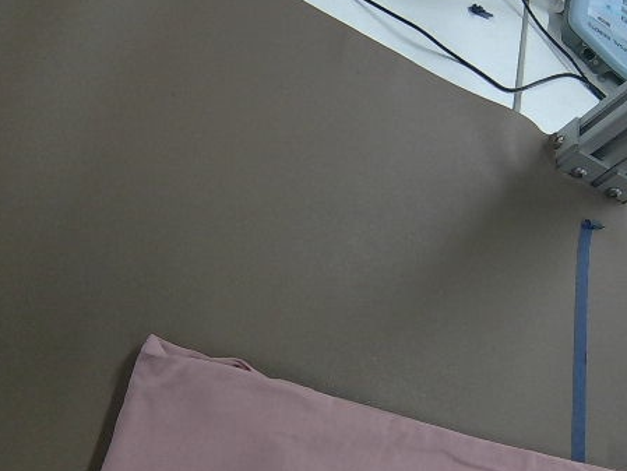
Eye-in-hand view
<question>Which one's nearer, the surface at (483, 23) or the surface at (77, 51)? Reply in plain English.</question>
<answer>The surface at (77, 51) is nearer the lens.</answer>
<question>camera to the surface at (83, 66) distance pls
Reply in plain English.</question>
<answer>The surface at (83, 66) sits about 33.8 centimeters away.</answer>
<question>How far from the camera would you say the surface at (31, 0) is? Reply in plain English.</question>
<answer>Its depth is about 34.3 centimeters.</answer>
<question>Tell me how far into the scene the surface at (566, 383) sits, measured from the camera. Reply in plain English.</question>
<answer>I'd say 37.2 centimeters.</answer>
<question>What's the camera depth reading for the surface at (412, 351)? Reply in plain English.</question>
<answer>Roughly 34.0 centimeters.</answer>
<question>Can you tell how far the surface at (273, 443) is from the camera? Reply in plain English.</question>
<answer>Maybe 28.7 centimeters.</answer>
